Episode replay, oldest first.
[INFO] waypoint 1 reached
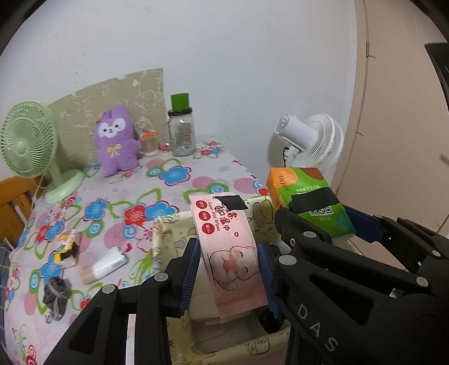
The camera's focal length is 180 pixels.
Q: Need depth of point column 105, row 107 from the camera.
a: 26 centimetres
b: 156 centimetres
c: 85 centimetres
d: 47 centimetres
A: d
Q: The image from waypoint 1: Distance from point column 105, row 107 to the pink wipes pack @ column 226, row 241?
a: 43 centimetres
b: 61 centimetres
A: b
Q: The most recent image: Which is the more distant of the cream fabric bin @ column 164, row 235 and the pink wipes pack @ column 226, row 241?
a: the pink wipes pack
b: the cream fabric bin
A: b
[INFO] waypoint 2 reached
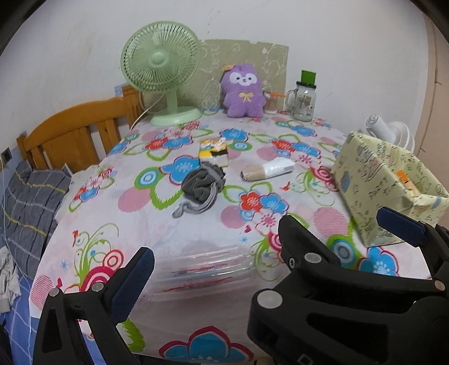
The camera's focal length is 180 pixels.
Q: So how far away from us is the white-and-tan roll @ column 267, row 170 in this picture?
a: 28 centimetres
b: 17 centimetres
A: a
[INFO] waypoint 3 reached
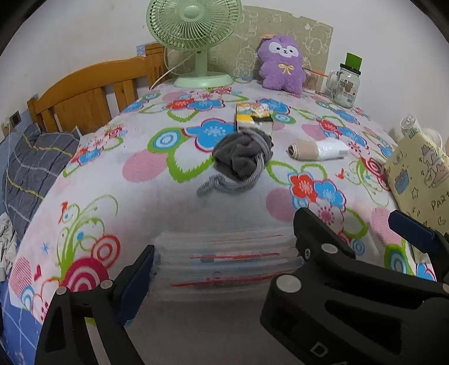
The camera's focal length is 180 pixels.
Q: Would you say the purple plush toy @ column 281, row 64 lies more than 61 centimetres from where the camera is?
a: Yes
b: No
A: b
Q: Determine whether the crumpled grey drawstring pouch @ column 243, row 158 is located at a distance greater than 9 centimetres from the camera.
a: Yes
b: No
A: a
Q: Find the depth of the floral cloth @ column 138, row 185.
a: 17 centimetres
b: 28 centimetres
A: a
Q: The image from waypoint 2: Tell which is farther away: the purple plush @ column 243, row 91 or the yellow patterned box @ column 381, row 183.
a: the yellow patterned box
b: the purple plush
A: b
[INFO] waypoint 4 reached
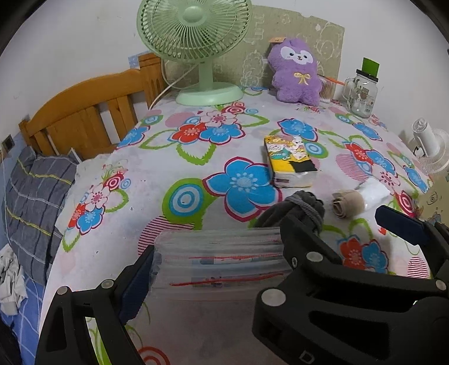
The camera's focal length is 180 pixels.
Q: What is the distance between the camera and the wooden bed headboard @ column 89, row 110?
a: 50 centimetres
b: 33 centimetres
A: a
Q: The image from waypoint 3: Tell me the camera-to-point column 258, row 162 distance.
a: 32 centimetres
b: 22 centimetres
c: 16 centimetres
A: c
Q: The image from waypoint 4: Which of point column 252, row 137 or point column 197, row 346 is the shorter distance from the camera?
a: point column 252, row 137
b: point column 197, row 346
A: b
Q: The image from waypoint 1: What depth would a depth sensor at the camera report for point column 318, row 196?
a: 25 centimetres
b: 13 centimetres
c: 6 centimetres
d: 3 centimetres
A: b
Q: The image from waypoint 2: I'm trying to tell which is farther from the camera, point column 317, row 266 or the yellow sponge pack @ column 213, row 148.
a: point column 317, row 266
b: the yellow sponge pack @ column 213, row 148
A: b
